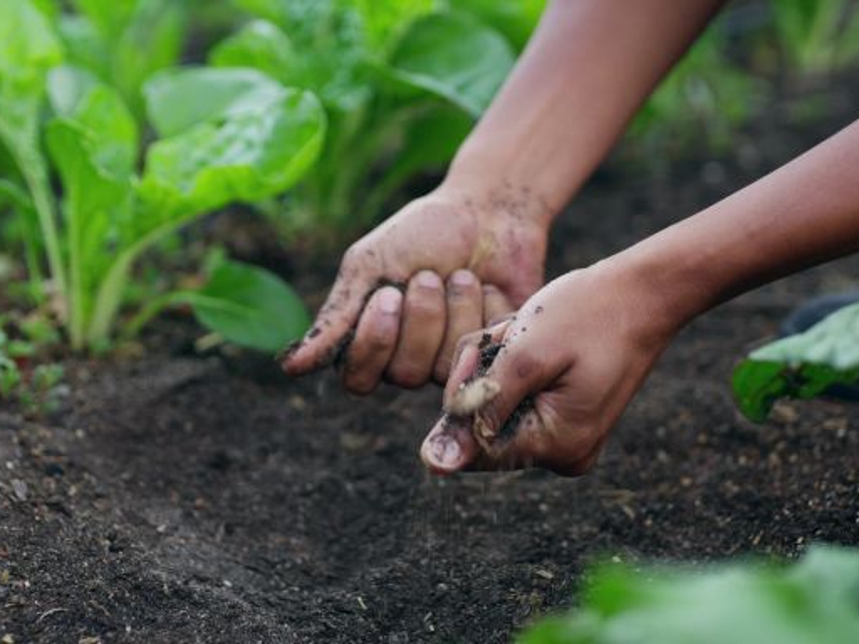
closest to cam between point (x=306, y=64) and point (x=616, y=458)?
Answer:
Point (x=616, y=458)
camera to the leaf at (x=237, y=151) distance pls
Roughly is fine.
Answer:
About 101 cm
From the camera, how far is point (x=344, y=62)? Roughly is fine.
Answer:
About 118 cm
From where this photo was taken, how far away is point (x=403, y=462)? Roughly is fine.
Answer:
About 104 cm
